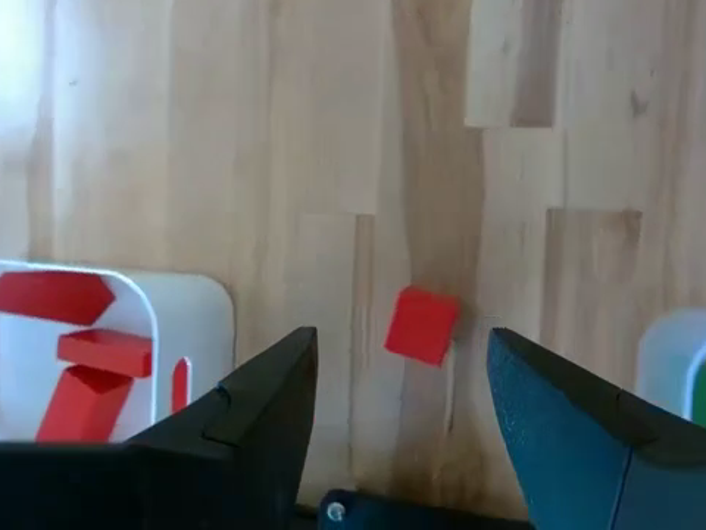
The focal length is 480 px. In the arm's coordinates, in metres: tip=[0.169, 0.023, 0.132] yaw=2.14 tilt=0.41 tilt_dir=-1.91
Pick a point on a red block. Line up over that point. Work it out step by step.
Red block: at (418, 324)
Where the gripper would land: (458, 299)
Gap right in the image: about -0.018 m
Gap up in the image: about -0.012 m
Image right, in the arm's axes = (cos(yaw), sin(yaw)) = (cos(2.14), sin(2.14)) = (-0.539, 0.842)
Image up, in the arm's axes = (-sin(yaw), cos(yaw)) = (-0.842, -0.539)
Move = gap right * image right + gap up * image up = -0.018 * (-0.539, 0.842) + (-0.012) * (-0.842, -0.539) = (0.020, -0.009) m
Goal = tip + move = (0.169, 0.023) + (0.020, -0.009) = (0.189, 0.014) m
Distance to move = sqrt(0.020^2 + (-0.009)^2) = 0.022 m
Already lined up (within 0.02 m)? 0.022 >= 0.02, so no
